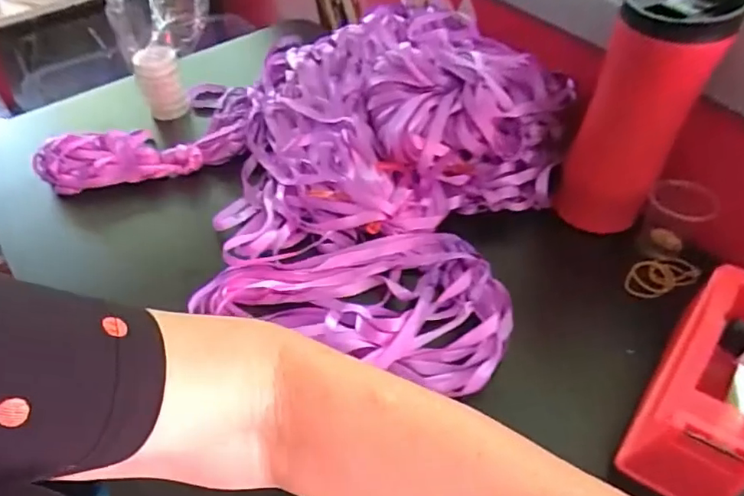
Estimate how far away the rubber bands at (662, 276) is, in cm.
44.7
